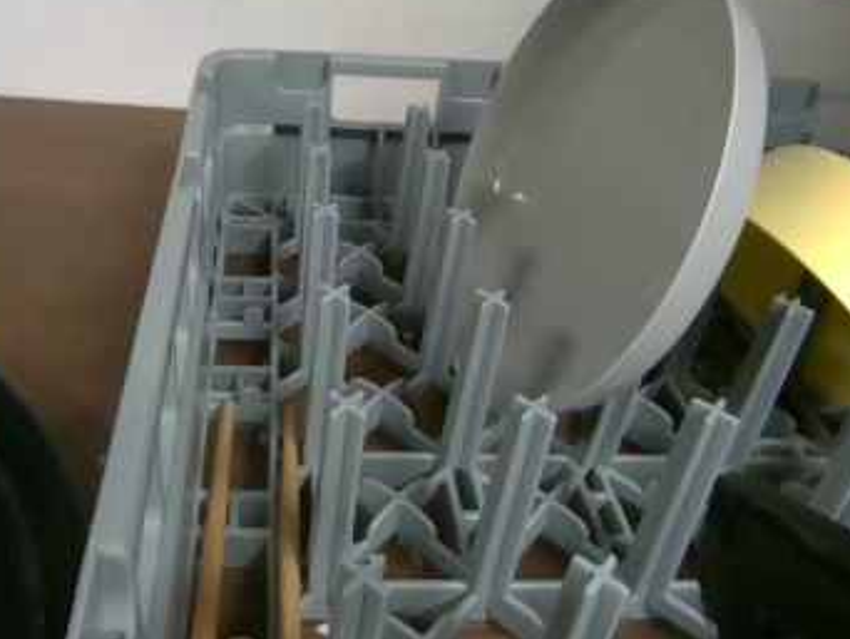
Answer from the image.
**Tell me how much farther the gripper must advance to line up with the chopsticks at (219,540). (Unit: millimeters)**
128 millimeters

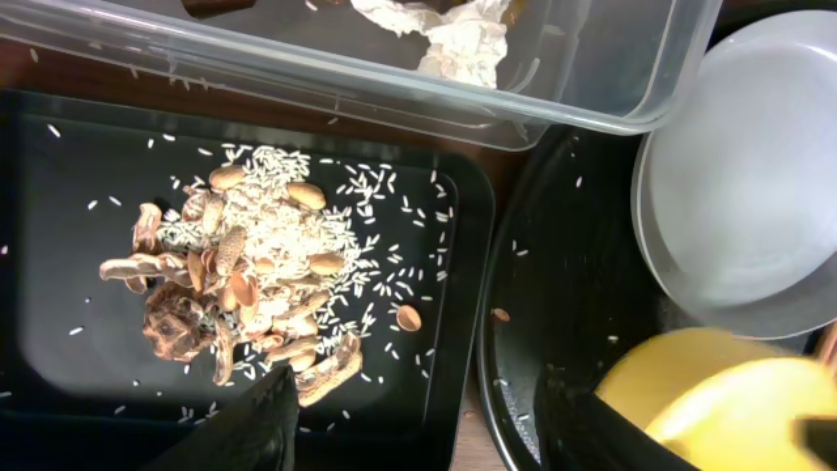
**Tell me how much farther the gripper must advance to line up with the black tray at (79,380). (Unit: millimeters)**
105 millimeters

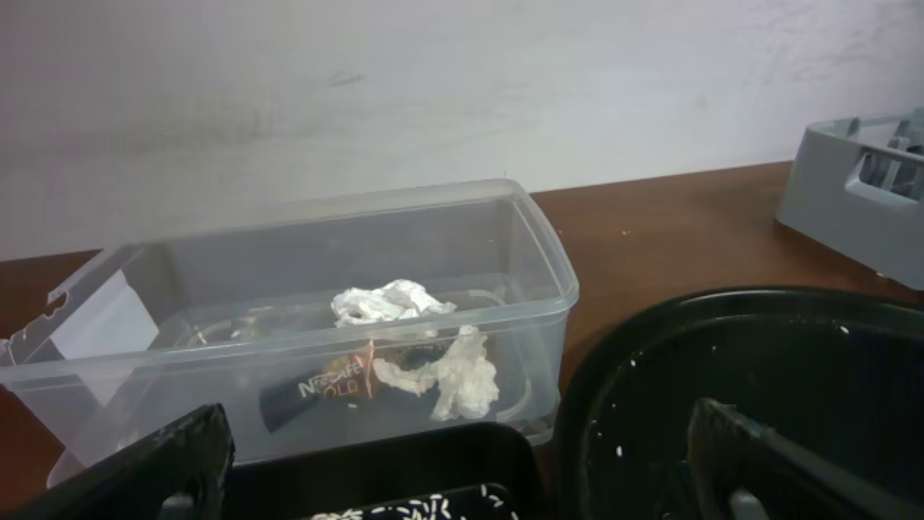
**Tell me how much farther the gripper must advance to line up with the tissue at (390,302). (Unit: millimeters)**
261 millimeters

